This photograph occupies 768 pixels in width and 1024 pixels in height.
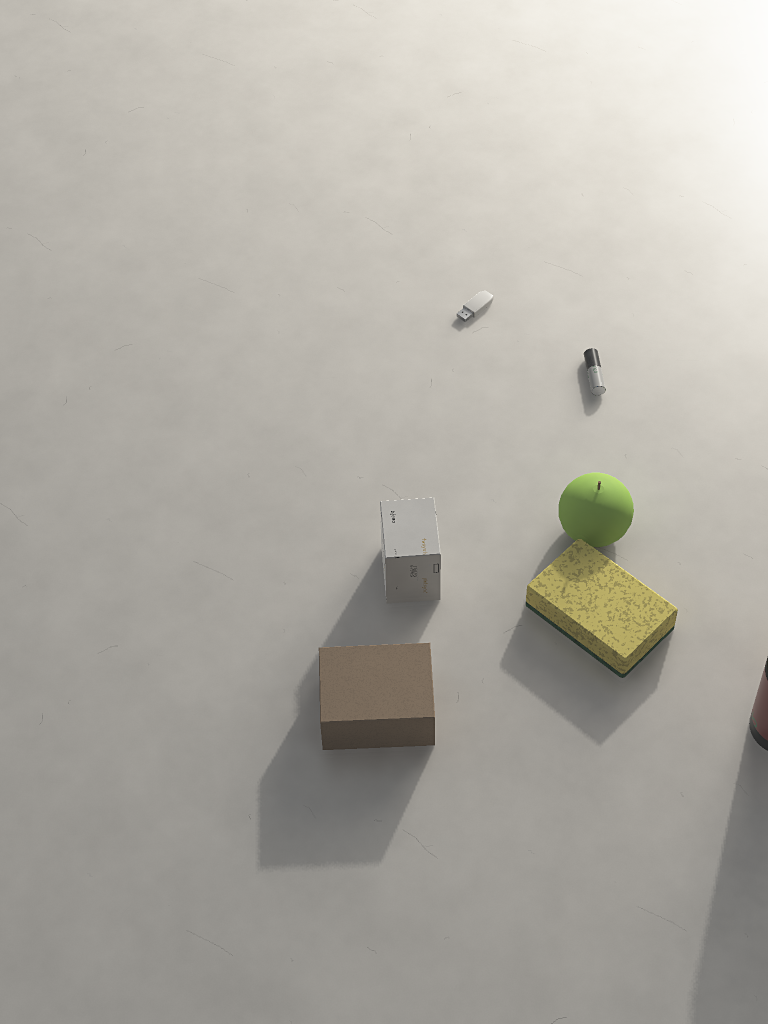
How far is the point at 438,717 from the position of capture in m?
1.529

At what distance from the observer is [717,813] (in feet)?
4.821

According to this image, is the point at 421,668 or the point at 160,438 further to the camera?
the point at 160,438

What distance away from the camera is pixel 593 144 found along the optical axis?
1.957m

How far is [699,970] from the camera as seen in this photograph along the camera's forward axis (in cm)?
138.9

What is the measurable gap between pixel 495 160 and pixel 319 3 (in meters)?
0.340

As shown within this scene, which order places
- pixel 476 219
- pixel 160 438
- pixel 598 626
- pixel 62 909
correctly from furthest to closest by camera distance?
1. pixel 476 219
2. pixel 160 438
3. pixel 598 626
4. pixel 62 909

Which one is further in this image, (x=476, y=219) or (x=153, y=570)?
(x=476, y=219)

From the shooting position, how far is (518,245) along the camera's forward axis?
6.124ft

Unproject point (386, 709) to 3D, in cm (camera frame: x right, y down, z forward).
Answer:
(0.2, 16.4, 148.0)

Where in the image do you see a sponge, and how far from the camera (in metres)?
(601,607), 1.556 metres

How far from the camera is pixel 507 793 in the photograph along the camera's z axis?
148.4cm

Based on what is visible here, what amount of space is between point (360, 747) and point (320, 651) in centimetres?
8.8

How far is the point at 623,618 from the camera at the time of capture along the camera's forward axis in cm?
154.9

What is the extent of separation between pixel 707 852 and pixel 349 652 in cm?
33.8

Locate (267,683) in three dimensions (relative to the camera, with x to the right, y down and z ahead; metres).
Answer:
(-0.101, 0.149, 1.552)

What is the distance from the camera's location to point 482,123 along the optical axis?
6.500ft

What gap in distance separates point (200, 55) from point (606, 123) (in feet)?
1.562
